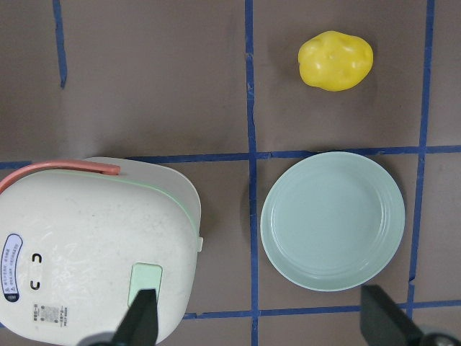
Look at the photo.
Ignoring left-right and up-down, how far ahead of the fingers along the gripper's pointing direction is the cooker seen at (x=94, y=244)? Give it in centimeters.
12.4 cm
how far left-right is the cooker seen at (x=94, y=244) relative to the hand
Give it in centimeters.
13.0 cm to the left
